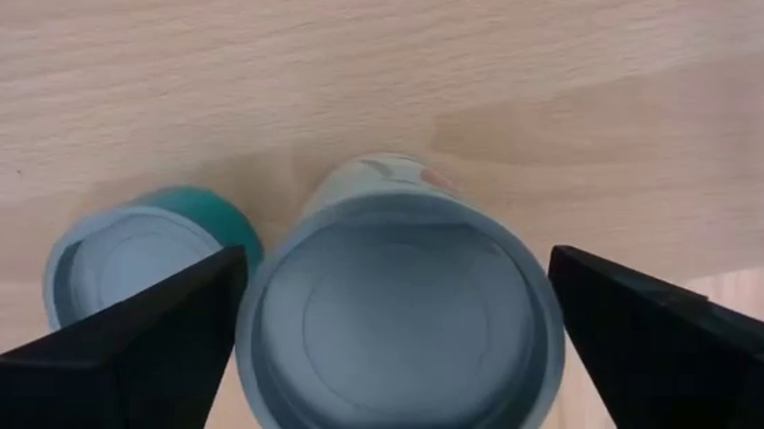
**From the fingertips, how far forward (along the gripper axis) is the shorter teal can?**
2.8 centimeters

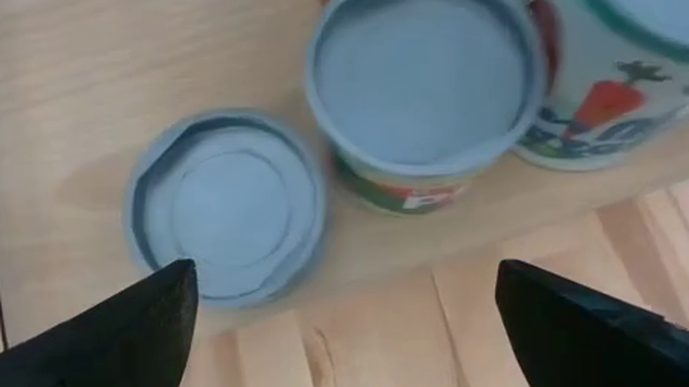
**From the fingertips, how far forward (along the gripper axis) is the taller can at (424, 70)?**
4.6 centimeters

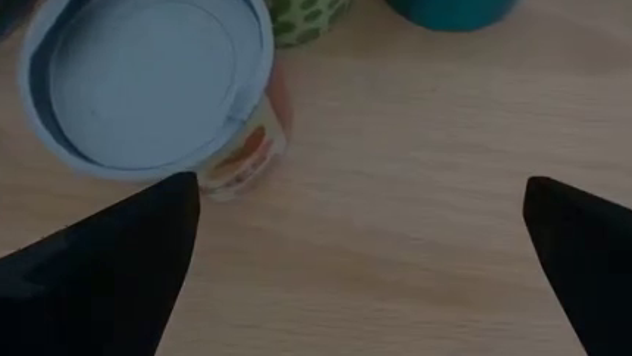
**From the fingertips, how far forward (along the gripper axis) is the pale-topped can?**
2.7 centimeters

